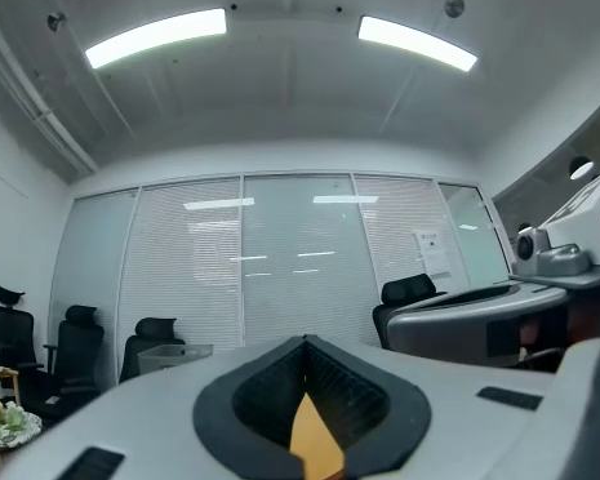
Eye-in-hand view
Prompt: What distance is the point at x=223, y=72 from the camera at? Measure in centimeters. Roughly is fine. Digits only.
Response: 174

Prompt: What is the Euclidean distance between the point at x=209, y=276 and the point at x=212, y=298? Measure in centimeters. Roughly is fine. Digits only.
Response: 17

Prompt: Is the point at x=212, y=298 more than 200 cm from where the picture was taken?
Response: nope

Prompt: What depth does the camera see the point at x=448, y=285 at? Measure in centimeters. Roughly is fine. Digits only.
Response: 152

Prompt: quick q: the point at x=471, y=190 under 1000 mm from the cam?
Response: nope

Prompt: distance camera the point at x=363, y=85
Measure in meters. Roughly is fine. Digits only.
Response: 1.96

